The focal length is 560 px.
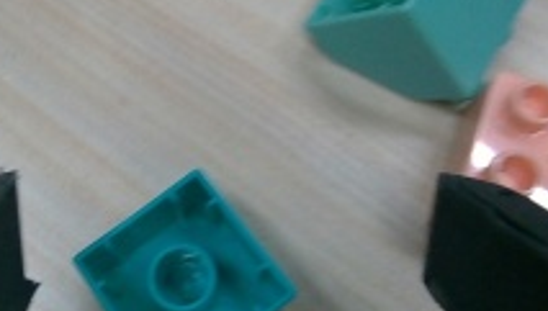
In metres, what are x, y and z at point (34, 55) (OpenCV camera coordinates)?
(-0.066, -0.028, 0.147)

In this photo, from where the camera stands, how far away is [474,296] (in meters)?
0.087

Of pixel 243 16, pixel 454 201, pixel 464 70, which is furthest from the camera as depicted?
pixel 243 16

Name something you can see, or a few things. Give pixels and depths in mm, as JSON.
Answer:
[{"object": "green block", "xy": [415, 1], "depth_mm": 121}]

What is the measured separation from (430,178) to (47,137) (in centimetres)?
9.6

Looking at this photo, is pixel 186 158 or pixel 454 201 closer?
pixel 454 201

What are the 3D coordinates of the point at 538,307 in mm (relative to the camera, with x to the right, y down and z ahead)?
(32, 19, 75)

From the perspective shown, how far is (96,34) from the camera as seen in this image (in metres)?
0.150

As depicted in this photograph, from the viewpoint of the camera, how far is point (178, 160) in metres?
0.139

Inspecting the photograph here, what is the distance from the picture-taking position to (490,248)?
0.083 meters

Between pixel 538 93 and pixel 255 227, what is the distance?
0.215 feet

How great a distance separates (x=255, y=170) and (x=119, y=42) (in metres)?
0.052

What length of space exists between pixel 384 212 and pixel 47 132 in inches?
3.42

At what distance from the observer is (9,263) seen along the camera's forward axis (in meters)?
0.081

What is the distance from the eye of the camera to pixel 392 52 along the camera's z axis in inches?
5.24

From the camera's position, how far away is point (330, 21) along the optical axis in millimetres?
136

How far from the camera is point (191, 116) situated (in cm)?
14.3

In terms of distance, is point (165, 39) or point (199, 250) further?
point (165, 39)
